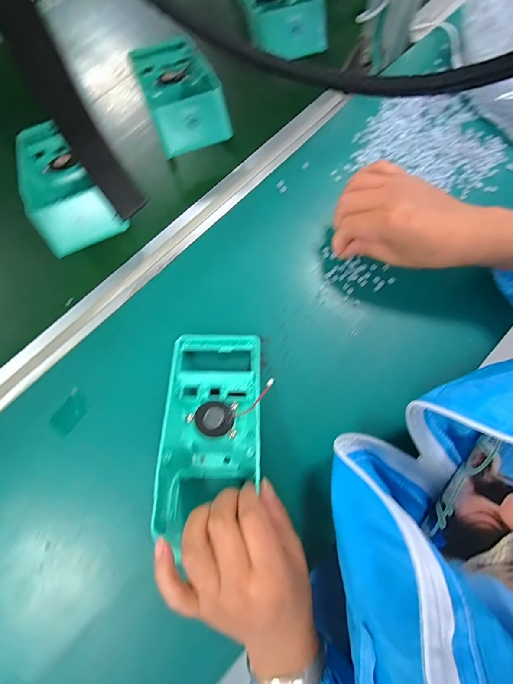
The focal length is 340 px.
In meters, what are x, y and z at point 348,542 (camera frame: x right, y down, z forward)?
(0.062, 0.135, 0.229)

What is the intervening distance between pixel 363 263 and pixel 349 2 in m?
0.41

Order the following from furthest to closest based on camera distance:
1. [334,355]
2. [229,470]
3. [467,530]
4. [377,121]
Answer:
[377,121]
[334,355]
[229,470]
[467,530]

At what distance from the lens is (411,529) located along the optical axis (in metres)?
0.19

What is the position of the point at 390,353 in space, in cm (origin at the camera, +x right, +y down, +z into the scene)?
(13.4, 1.2, 34.0)

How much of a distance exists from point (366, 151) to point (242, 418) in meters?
0.33

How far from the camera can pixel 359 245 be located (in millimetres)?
320

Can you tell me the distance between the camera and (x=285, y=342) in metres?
0.34

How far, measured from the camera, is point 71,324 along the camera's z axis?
35.3 cm

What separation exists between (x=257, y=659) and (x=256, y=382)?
0.667 feet

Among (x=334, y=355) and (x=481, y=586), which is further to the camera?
(x=334, y=355)

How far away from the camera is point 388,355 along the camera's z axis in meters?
0.34

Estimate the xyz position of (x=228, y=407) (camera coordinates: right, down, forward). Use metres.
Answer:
(-0.025, 0.059, 0.306)

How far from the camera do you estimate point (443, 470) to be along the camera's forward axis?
26.9 cm

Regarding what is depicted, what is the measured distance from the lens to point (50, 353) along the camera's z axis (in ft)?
1.11

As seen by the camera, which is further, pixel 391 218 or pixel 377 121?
pixel 377 121

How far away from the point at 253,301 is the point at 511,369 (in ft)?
0.74

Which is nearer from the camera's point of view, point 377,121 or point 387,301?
point 387,301

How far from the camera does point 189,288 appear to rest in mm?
361

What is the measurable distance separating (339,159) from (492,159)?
17.3 cm

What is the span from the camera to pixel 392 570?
0.673ft

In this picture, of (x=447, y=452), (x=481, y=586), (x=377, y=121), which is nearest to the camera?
(x=481, y=586)

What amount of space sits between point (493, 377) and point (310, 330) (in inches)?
6.40
